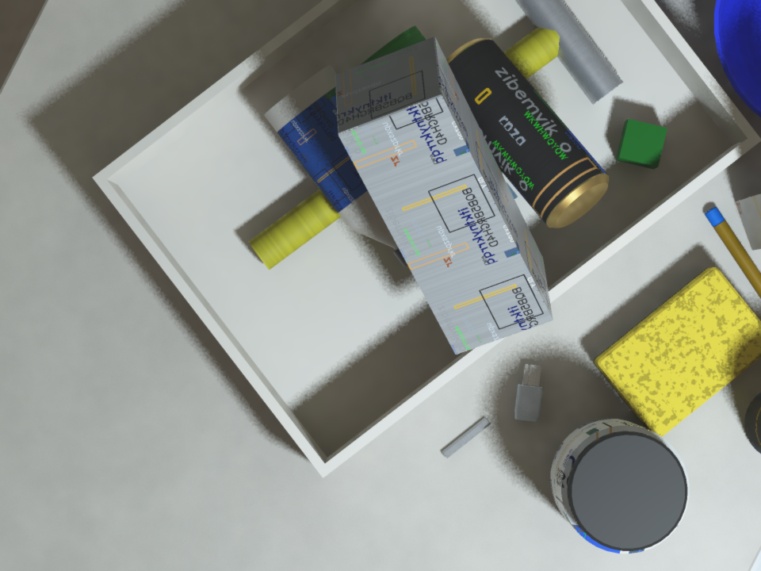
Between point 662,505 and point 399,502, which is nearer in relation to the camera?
point 662,505

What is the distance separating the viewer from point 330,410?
173.2cm

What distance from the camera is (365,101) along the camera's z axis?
5.053 ft

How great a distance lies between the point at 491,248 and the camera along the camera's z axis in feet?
5.207

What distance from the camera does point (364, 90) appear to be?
155.1 cm

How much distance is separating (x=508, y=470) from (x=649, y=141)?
255 millimetres

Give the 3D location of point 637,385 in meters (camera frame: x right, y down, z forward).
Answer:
(0.180, 0.070, 1.698)

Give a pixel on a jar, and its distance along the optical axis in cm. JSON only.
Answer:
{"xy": [620, 485], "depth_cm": 160.2}

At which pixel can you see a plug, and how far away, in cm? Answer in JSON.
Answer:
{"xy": [529, 395], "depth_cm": 172.1}

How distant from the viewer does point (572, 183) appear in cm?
160.0

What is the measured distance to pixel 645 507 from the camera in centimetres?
160.1

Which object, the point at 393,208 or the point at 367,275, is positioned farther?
the point at 367,275

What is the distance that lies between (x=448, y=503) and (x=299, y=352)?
15.2 centimetres

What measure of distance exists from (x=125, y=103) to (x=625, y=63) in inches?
14.14

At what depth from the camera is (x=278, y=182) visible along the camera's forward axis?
1734 millimetres

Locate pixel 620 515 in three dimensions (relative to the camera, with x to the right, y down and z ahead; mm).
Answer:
(159, 152, 1601)

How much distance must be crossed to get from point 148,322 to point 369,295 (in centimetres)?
15.9

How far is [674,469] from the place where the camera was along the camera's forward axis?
1.602 meters
